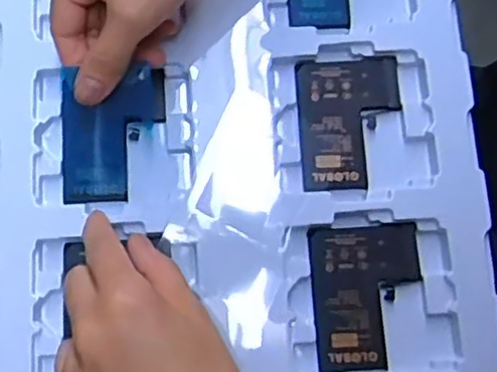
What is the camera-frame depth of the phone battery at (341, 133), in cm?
37.5
